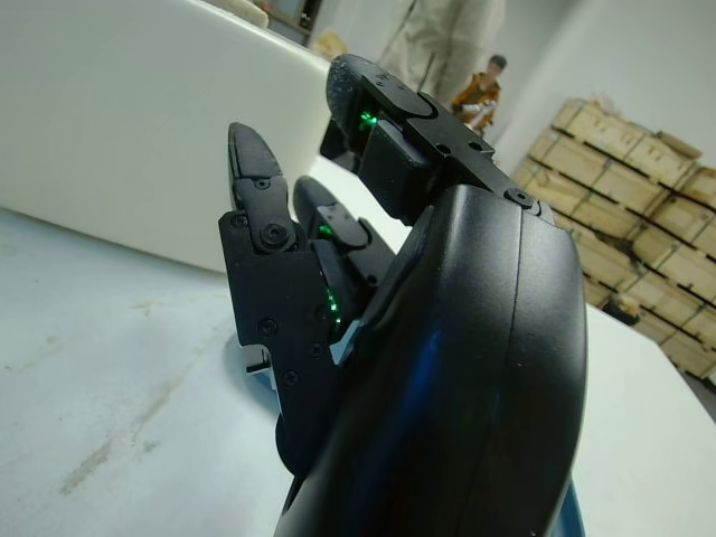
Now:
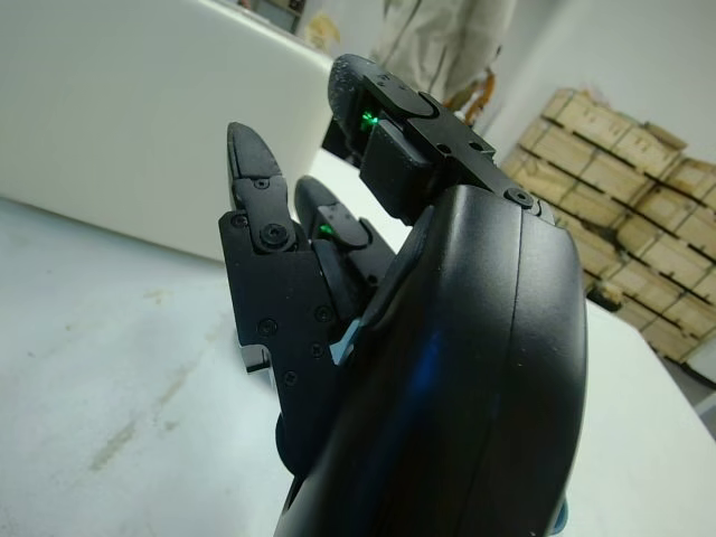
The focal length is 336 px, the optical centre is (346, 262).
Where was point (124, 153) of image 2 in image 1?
[115, 160]
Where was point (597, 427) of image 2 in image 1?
[617, 450]
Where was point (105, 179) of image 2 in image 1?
[96, 187]
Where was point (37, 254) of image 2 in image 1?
[25, 263]
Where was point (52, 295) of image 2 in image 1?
[36, 306]
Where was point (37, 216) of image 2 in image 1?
[29, 225]
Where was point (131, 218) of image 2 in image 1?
[123, 227]
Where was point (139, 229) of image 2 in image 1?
[131, 238]
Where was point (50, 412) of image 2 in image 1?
[23, 429]
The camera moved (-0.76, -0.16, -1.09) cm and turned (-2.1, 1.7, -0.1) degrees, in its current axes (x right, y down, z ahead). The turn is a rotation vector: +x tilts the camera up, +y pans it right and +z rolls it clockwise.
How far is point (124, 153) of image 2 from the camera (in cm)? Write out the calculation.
In image 1: (115, 160)
Lens distortion: small
Without the rotation = (115, 160) rotated by (2.1, -1.7, 0.1) degrees = (97, 144)
Shift in x = 97 - 124 = -27 px
Pixels from centre = 97 - 346 = -249 px
Depth = (focal length × move right - pixels from centre × move ahead) / shift = (336 × (-0.76) - (-249) × (-1.09)) / (-27) = (-255.36 - 271.41) / (-27) = -526.77 / (-27) = 19.5 cm
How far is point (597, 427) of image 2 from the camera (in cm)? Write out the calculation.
In image 1: (617, 450)
Lens distortion: small
Without the rotation = (617, 450) rotated by (2.1, -1.7, 0.1) degrees = (596, 431)
Shift in y = 431 - 427 = 4 px, too small to triangulate
Depth ≈ 29.6 cm
